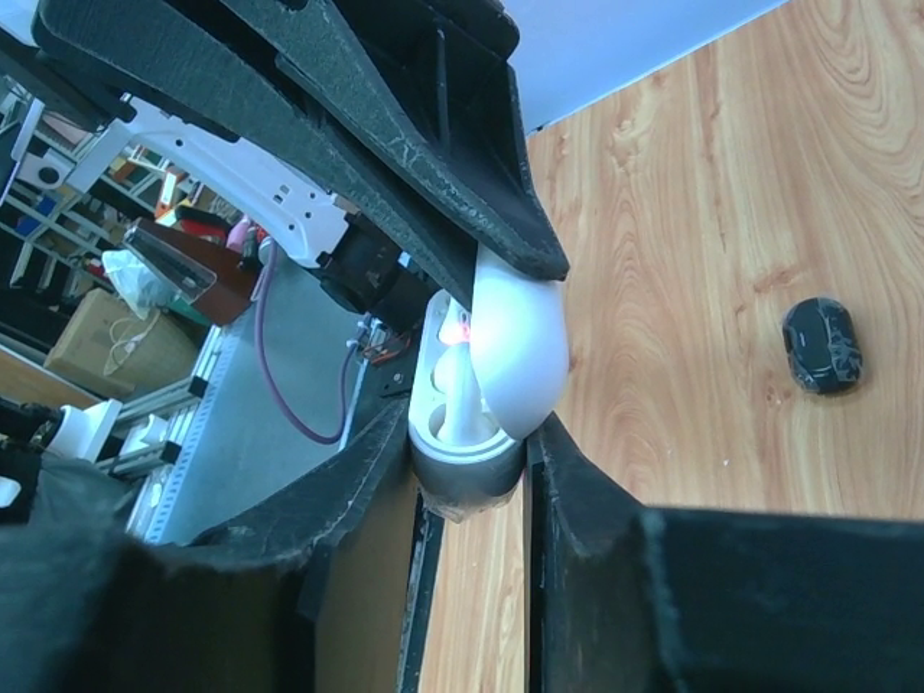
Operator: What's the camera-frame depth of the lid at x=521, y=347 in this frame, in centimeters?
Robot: It's roughly 11.3cm from the lens.
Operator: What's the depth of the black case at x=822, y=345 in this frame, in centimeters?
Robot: It's roughly 36.9cm from the lens.
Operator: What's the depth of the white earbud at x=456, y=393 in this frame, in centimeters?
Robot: It's roughly 11.9cm from the lens.
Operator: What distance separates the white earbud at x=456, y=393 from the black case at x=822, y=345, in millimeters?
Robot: They're about 325mm apart.
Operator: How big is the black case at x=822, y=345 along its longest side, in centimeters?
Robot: Approximately 6.3cm.
